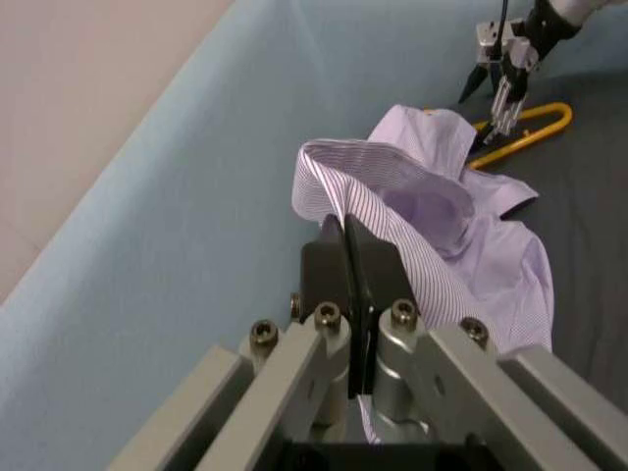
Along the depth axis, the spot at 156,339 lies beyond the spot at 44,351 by 8.6 cm.
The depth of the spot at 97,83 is 46.8 cm.
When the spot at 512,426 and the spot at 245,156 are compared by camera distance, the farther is the spot at 245,156.
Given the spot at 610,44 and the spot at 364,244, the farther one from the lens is the spot at 610,44.
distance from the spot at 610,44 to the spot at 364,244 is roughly 66.3 cm
